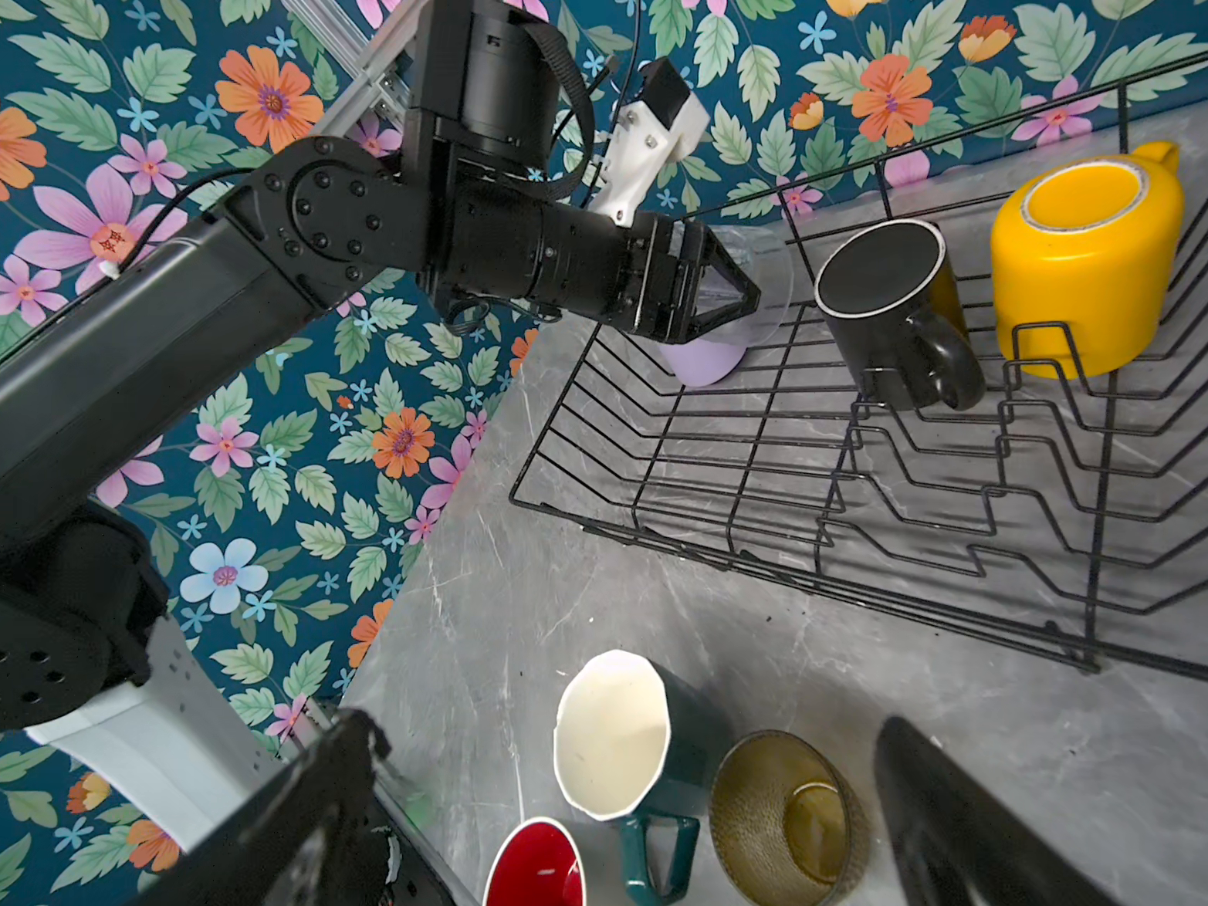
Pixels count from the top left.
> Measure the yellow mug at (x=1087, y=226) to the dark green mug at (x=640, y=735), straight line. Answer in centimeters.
Best guess: 38.6 cm.
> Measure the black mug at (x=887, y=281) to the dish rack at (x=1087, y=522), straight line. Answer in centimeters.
Best guess: 17.8 cm.
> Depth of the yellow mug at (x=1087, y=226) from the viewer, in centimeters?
It's roughly 26.6 cm from the lens.
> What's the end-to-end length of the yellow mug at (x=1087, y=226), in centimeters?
It's about 11.5 cm long.
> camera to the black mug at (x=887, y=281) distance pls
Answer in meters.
Roughly 0.327 m from the viewpoint.
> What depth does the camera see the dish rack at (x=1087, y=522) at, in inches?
I'd say 12.0 in.
